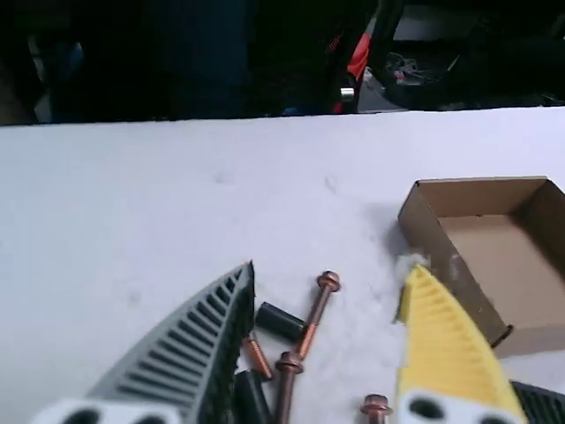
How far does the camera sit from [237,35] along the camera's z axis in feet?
1.47

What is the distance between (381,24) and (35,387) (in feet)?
6.30

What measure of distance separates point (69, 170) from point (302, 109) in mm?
469

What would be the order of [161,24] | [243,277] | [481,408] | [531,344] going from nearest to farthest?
[481,408] < [243,277] < [531,344] < [161,24]

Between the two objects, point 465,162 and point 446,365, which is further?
point 465,162

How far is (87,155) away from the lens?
0.39 meters

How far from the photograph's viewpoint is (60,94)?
0.62 meters

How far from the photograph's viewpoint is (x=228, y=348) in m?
0.10

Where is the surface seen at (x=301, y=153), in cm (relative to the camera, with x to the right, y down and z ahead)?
(1.9, -6.6, 44.2)

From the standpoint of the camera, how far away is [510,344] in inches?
11.08

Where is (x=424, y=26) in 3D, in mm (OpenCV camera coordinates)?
(711, -939, 2030)

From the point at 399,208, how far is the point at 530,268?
128 mm

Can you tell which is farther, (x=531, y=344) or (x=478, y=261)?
(x=478, y=261)

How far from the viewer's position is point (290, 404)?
0.840 feet

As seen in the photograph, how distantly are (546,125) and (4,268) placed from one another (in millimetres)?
657

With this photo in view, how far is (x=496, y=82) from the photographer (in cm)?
155.1

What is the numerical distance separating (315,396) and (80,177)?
11.05 inches

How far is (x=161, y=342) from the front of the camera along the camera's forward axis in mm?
88

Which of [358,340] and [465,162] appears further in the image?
[465,162]

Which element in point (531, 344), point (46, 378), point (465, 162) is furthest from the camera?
point (465, 162)

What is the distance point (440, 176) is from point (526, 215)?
94 millimetres

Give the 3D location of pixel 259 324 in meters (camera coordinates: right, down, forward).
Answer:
(-0.017, 0.081, 0.288)

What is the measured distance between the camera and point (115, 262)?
0.32 metres
